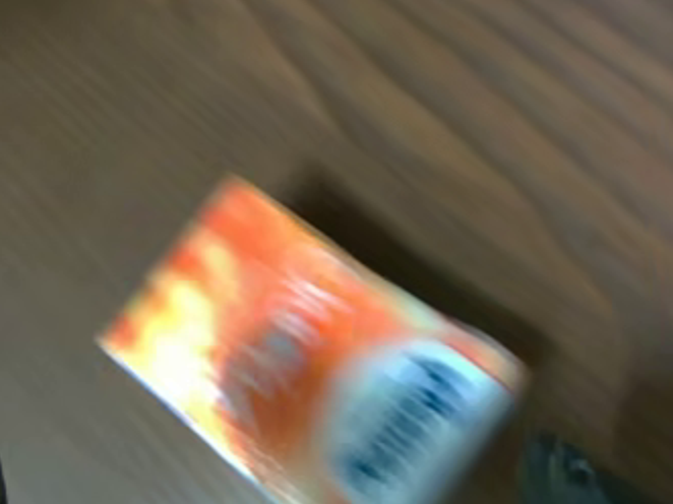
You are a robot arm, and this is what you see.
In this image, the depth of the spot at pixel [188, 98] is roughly 19.7 cm.
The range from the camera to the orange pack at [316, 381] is 13.5 cm.
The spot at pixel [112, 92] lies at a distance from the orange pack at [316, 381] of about 12.2 cm.
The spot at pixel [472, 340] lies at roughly 13.6 cm from the camera.
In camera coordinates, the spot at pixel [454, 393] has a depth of 13.2 cm.
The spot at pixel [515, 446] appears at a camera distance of 15.4 cm.
